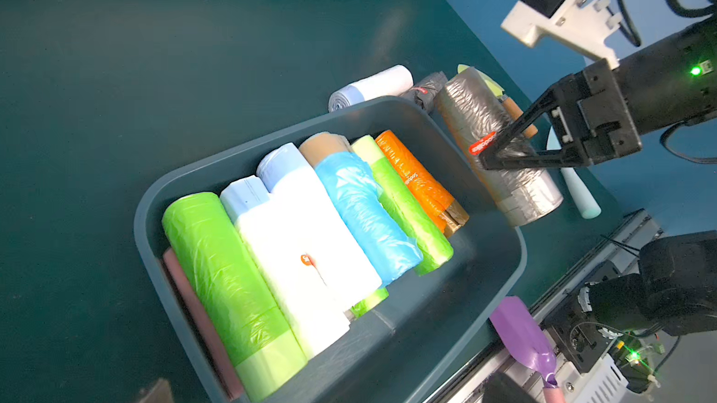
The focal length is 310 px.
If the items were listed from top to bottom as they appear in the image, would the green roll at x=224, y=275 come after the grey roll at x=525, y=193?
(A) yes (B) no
A
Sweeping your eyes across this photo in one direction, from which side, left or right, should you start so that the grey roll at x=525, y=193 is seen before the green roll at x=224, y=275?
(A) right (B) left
A
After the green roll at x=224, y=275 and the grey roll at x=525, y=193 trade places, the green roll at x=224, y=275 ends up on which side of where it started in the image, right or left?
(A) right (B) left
A
